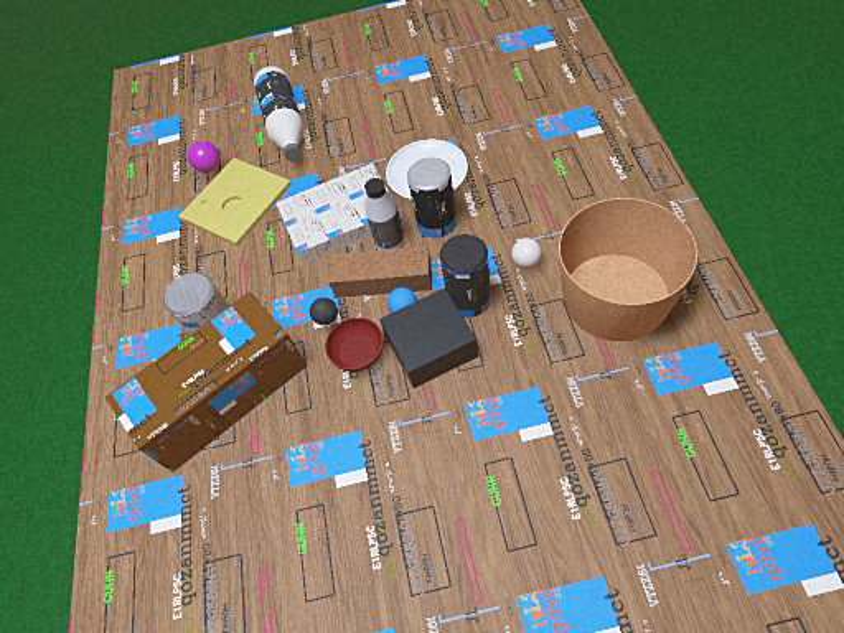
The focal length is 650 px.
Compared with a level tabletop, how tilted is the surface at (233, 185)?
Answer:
0 deg
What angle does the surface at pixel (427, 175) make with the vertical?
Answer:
90 deg
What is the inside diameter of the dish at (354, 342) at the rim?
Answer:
0.08 m
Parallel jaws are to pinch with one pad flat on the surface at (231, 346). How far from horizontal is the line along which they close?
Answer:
90 deg
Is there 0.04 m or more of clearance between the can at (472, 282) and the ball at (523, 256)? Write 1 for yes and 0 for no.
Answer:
1
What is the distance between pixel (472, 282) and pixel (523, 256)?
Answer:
0.12 m
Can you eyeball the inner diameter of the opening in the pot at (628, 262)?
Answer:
0.17 m
